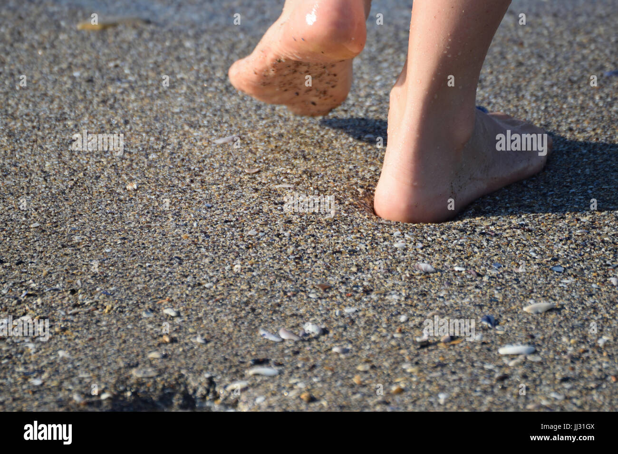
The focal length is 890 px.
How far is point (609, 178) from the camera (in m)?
1.045
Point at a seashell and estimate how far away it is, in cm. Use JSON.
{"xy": [516, 349], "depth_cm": 79.0}
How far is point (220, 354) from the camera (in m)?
0.789
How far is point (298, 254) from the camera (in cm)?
91.6
